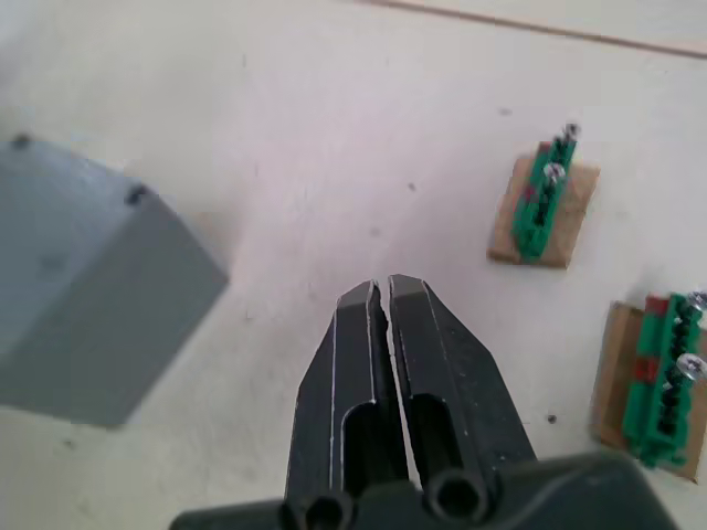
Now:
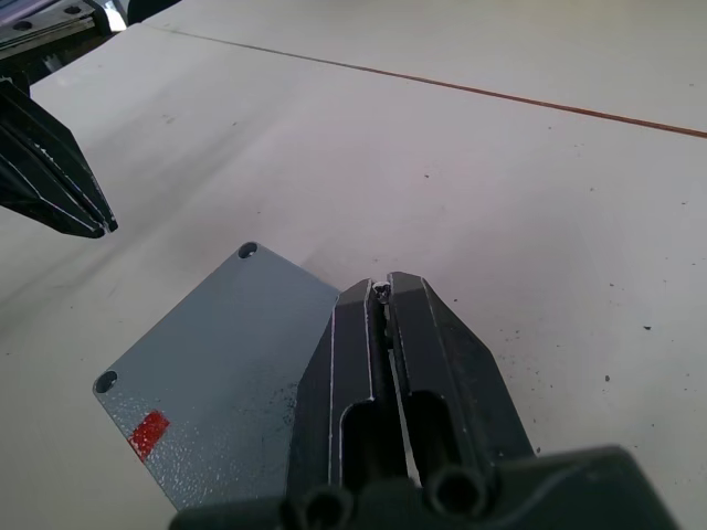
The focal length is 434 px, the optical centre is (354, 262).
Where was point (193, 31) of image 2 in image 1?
out of view
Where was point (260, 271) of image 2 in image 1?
moved
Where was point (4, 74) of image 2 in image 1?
out of view
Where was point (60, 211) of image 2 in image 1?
out of view
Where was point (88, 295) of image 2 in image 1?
out of view
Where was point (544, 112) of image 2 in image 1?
out of view
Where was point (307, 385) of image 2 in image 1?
on the gripper
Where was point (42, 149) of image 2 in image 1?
out of view
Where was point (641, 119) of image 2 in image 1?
out of view
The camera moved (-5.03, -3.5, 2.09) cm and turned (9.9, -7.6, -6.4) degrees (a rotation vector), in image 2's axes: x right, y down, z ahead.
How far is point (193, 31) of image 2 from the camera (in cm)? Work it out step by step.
Match in image 1: out of view, so can't triangulate
Depth ≈ 40.7 cm
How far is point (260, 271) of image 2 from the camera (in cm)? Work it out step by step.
Match in image 1: it moved, so can't triangulate
Depth ≈ 13.9 cm
